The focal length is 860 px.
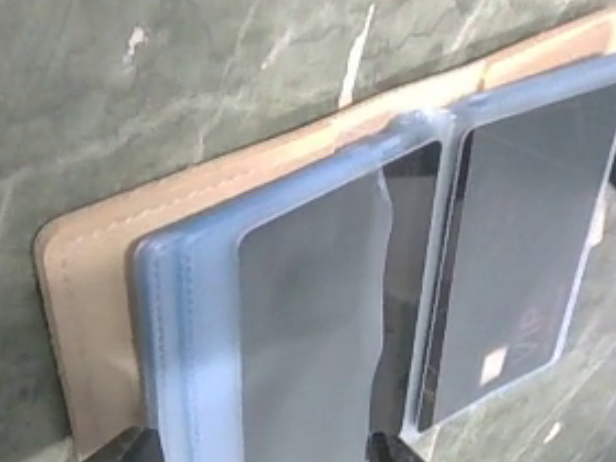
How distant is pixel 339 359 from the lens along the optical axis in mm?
182

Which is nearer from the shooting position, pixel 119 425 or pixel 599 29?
pixel 119 425

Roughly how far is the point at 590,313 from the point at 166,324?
0.661 ft

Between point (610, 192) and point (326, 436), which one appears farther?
point (610, 192)

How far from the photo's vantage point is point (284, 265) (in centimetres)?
15.7

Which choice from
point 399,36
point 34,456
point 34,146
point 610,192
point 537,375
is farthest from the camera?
point 537,375

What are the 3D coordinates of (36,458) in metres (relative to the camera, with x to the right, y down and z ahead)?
(-0.047, 0.040, 0.146)

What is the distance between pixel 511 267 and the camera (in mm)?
216

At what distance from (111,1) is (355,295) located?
0.079 metres

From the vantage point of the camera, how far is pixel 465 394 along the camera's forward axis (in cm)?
23.4

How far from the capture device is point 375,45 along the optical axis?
0.164m

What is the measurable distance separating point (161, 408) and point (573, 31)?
0.431 ft

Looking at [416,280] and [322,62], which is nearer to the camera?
[322,62]

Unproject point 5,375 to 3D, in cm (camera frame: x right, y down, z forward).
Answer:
(-4.8, 2.3, 13.4)

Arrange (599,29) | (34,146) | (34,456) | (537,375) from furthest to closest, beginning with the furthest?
(537,375)
(599,29)
(34,456)
(34,146)

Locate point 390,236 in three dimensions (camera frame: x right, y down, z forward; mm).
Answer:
(17, 1, 177)

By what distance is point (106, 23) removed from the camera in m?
0.123

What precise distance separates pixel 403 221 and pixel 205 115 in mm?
53

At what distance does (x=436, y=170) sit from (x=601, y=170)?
68 mm

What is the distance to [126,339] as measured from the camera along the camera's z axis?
147mm

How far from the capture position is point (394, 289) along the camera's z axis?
0.186 metres

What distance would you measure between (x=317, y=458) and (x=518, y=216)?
0.243ft

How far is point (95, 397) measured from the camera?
148 mm
